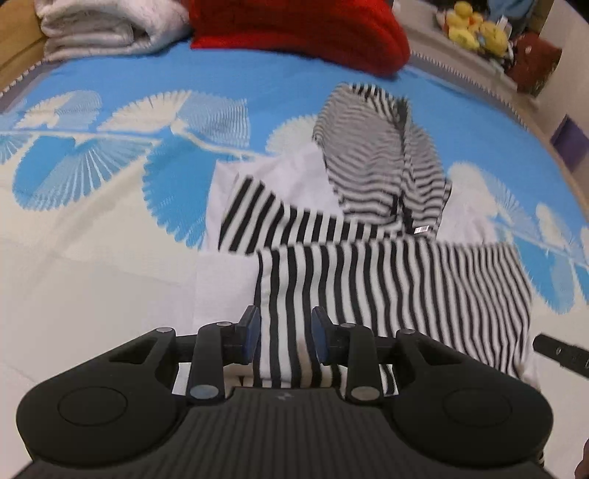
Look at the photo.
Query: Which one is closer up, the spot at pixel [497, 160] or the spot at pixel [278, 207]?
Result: The spot at pixel [278, 207].
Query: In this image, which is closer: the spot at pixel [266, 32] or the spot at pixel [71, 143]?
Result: The spot at pixel [71, 143], by the look of it.
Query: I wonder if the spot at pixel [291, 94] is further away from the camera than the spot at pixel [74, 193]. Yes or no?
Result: Yes.
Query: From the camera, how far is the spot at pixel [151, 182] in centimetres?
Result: 29.9 cm, roughly.
